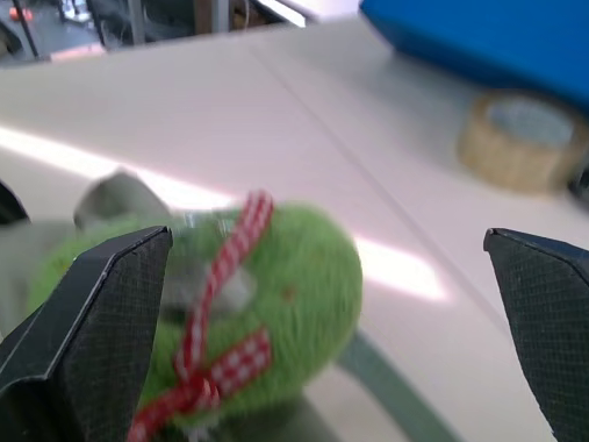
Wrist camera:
How much extra depth does the keychain seen at (287, 277) have over pixel (552, 403) in millimetres? Leave out the unit. Answer: 50
How far into the scene is pixel (415, 219), counting from the camera in millimetres? Leave out the unit. Answer: 374
Between pixel (383, 229) and pixel (336, 152), which is further from where the shot was taken? Answer: pixel (336, 152)
If you measured straight from pixel (106, 418) to pixel (257, 401) with a ruler, what would you get in millimetres? Leave out the unit. Answer: 63
If I'm looking through this camera, how far away is pixel (106, 418) in millimetres? Leave out the unit. Answer: 67
If you measured straight from the keychain seen at (287, 277) to pixel (383, 229) with a ruler, what would you get in millimetres? Leave out the unit. Answer: 246
